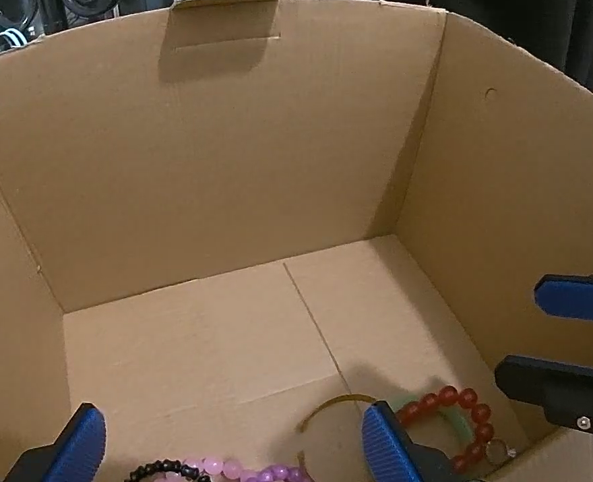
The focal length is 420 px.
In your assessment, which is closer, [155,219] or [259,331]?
[155,219]

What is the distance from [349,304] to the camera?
32.2cm

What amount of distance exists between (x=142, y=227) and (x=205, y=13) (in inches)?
5.80

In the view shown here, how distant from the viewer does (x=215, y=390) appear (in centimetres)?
25.9

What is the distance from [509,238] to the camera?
0.25 m

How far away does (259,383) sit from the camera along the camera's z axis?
26.7 centimetres

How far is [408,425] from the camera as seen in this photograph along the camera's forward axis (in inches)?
9.79

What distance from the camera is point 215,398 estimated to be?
0.26m

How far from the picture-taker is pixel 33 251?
0.786ft

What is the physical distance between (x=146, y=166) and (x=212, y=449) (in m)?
0.18

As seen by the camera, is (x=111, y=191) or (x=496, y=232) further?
(x=496, y=232)

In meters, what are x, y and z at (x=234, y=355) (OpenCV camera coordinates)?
(-0.043, 0.080, 0.281)

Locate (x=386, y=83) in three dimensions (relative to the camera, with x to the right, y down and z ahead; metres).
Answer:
(0.064, -0.109, 0.267)

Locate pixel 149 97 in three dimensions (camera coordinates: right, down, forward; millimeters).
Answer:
(-78, -83, 212)

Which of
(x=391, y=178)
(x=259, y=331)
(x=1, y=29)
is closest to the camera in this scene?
(x=259, y=331)

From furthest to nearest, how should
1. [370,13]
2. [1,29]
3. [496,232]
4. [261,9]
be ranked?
[1,29]
[496,232]
[370,13]
[261,9]

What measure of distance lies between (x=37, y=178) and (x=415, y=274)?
297 mm

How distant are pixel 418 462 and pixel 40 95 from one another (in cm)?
22.8

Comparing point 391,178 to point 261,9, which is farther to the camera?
point 391,178

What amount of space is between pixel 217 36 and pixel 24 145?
0.12 m

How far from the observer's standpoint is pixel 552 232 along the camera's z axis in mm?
217

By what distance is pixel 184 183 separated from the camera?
26.0 cm

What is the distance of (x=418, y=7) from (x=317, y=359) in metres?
0.25
